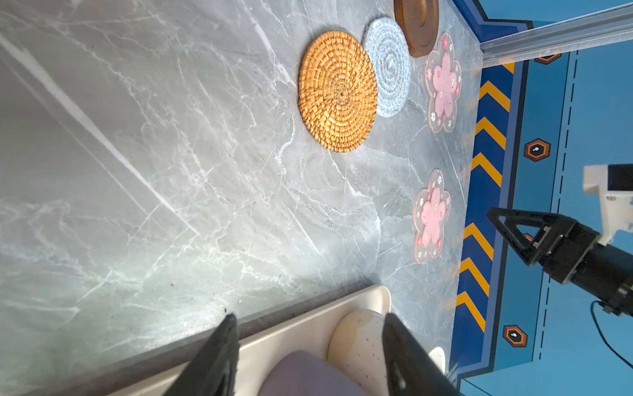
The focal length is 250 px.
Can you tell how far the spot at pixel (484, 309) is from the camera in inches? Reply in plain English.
From the viewpoint of this photo, the spot at pixel (484, 309) is 25.2 inches away.
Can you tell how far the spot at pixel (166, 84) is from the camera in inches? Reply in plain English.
From the viewpoint of this photo, the spot at pixel (166, 84) is 5.9 inches away.
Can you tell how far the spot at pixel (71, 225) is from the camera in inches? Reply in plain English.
From the viewpoint of this photo, the spot at pixel (71, 225) is 5.1 inches away.
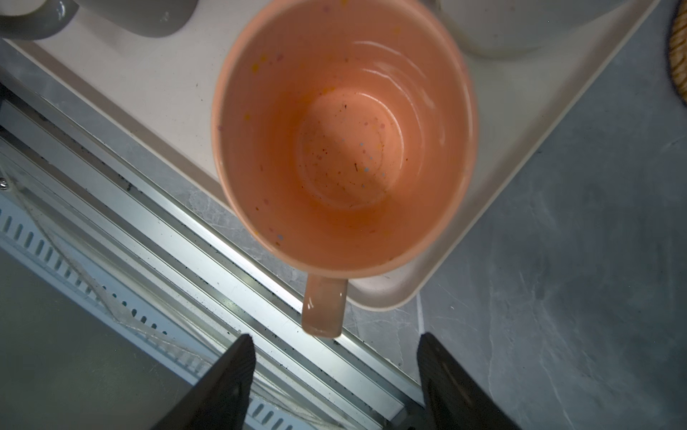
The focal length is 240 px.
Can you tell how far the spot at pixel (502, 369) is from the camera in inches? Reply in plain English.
From the viewpoint of this photo, the spot at pixel (502, 369) is 7.6 inches away.
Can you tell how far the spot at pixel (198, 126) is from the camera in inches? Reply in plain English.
From the viewpoint of this photo, the spot at pixel (198, 126) is 7.0 inches away.
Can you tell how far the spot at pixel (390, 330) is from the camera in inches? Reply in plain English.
From the viewpoint of this photo, the spot at pixel (390, 330) is 7.7 inches away.
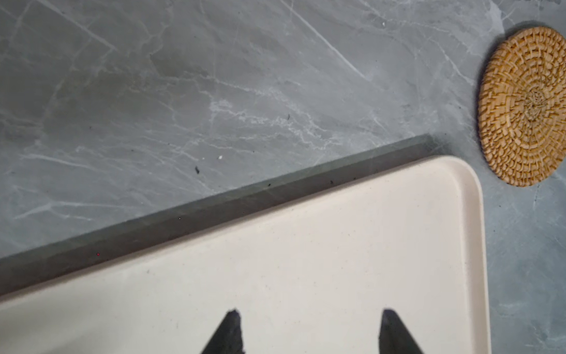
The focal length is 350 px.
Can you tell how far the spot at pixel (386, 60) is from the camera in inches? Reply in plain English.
From the viewpoint of this photo, the spot at pixel (386, 60) is 7.6 inches away.
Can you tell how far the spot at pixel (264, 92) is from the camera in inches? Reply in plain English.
From the viewpoint of this photo, the spot at pixel (264, 92) is 6.9 inches away.
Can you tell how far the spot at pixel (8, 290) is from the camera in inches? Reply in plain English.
From the viewpoint of this photo, the spot at pixel (8, 290) is 6.4 inches away.
